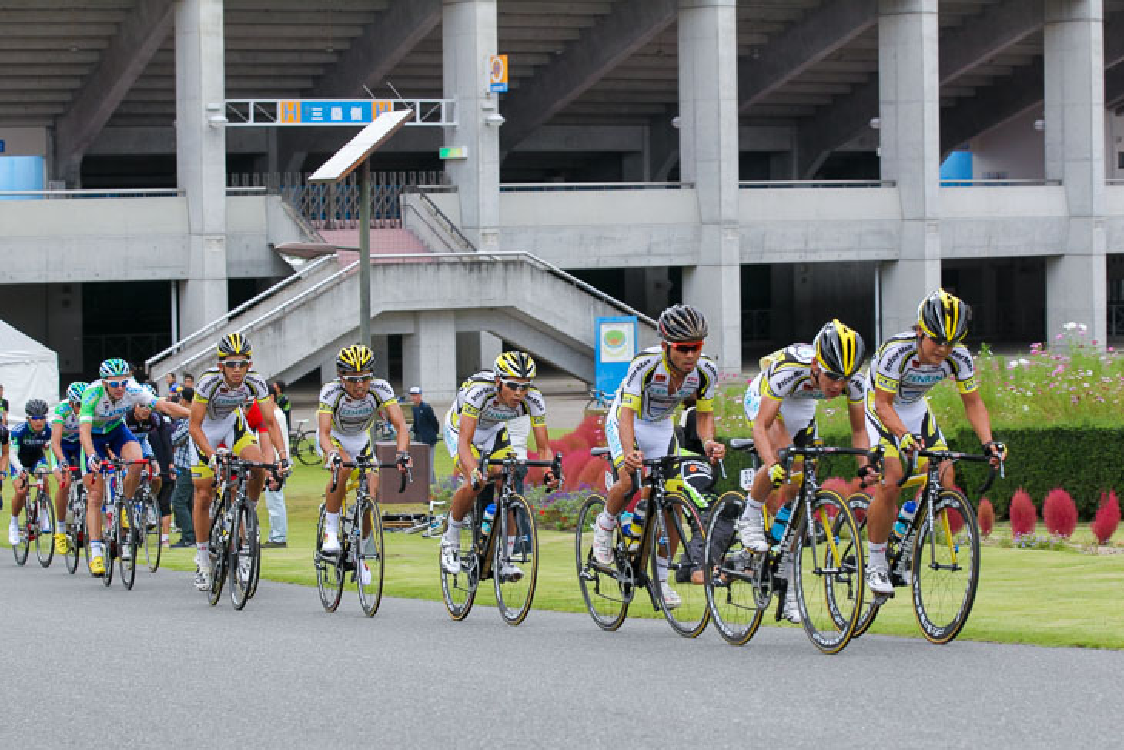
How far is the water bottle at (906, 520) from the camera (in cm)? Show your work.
Edge pixels: (912, 499), (895, 539)
Real span ≈ 24.0 cm
Apparent span = √((912 - 895)² + (539 - 499)²) = 43 px
Focal length ≈ 1810 px
Distance = focal length · real span / apparent span = 1810 · 24.0 / 43 = 1010.2 cm
